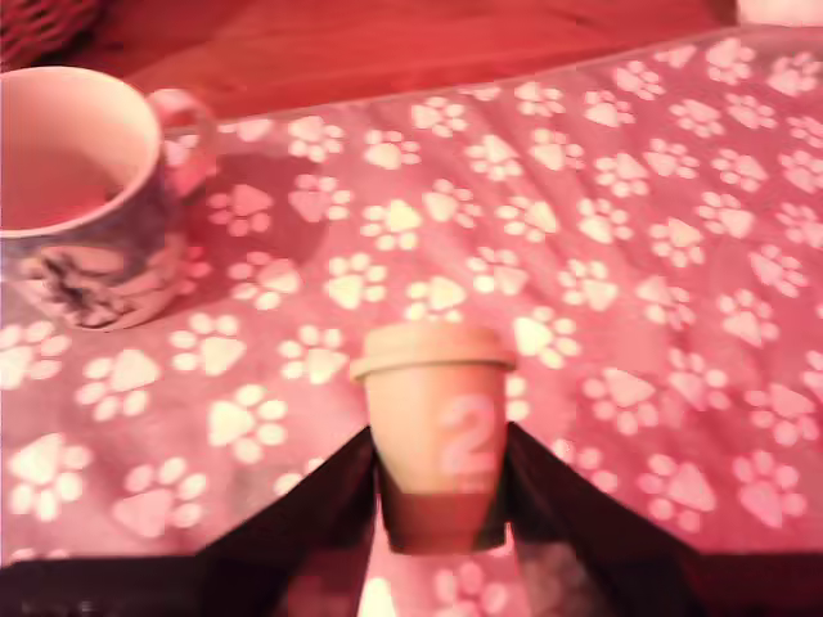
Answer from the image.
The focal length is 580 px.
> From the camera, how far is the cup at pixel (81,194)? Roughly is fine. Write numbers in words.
Twenty-seven centimetres
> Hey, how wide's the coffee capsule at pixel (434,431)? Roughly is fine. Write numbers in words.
Three centimetres
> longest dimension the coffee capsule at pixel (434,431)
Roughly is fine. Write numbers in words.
Four centimetres
